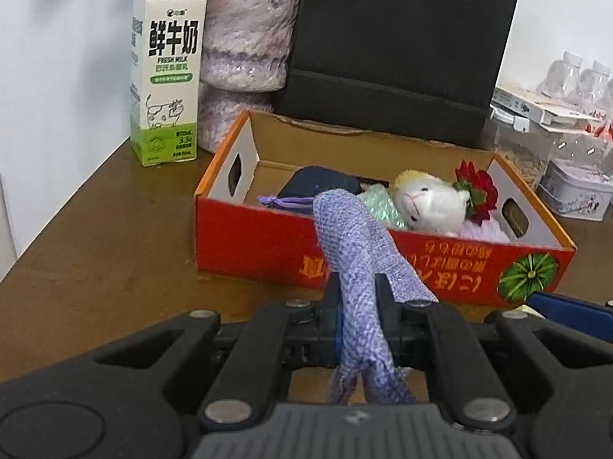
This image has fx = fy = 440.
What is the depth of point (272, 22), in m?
0.471
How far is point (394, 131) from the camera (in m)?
0.538
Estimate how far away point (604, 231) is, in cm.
56.4
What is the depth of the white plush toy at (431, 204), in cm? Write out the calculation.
Real size ~ 7.0 cm
Endpoints: (390, 191), (465, 216)
Size in pixels = sqrt((465 - 390)**2 + (216 - 191)**2) = 79 px
Depth = focal length * real size / size in pixels = 440 * 7.0 / 79 = 39.0 cm
